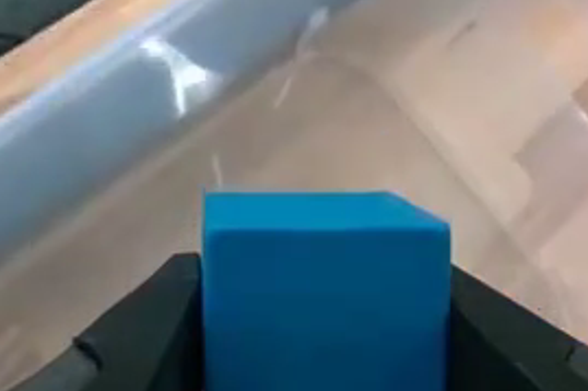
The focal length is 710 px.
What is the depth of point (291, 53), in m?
0.211
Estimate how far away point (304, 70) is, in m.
0.213
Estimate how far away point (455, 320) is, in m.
0.084
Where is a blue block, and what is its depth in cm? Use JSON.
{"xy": [324, 263], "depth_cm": 8.4}
